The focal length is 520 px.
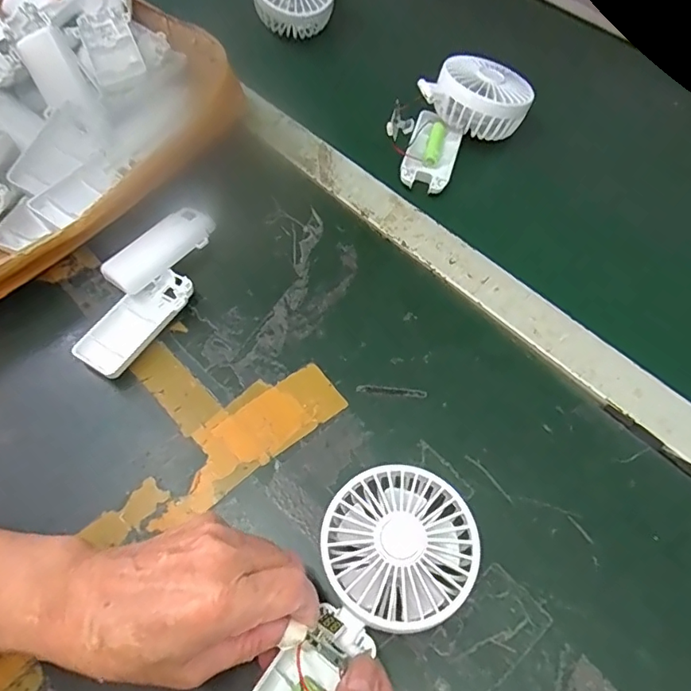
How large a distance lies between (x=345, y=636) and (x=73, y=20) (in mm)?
579

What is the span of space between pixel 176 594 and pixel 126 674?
39mm

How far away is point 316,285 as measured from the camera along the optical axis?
0.426 meters

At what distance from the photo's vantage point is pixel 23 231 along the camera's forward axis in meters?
0.435

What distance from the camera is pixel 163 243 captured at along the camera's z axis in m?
0.421

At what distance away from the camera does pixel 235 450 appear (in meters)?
0.361

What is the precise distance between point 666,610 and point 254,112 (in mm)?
511

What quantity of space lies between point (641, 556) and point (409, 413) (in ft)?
0.563

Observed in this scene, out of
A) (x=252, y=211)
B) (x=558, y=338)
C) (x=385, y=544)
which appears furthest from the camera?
(x=252, y=211)

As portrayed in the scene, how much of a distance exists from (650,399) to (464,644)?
211mm

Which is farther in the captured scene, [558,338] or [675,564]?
[558,338]

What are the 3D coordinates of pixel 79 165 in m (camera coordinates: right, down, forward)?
(-0.229, -0.154, 0.446)

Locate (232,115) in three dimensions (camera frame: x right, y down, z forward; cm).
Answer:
(-10.5, -21.5, 48.4)

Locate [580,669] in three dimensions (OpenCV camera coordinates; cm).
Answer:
(13.6, 18.8, 30.0)

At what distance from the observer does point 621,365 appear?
378 mm

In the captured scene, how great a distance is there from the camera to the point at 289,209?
18.03 inches

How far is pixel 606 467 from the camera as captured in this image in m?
0.355

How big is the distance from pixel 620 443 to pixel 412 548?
0.178 metres

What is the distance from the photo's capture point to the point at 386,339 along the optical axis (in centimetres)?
40.3

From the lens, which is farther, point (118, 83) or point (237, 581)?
point (118, 83)

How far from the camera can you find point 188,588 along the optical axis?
0.238 meters

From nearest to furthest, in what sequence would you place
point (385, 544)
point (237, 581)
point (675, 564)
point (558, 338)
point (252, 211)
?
point (237, 581), point (385, 544), point (675, 564), point (558, 338), point (252, 211)

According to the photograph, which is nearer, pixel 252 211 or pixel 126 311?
pixel 126 311
